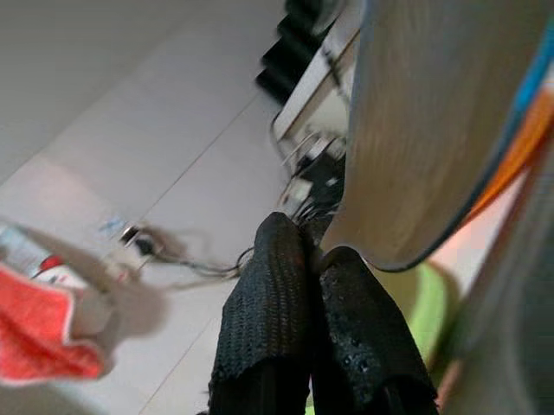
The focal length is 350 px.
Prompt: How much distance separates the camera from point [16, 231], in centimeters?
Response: Close to 71.8 centimeters.

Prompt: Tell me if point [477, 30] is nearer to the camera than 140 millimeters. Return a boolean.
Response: True

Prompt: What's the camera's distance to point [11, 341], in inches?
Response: It's roughly 25.1 inches from the lens.

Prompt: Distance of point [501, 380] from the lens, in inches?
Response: That's 7.3 inches.

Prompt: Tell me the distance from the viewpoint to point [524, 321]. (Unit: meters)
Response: It's roughly 0.208 meters from the lens.

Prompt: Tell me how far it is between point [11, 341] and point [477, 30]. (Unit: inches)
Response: Roughly 32.9 inches in a straight line.

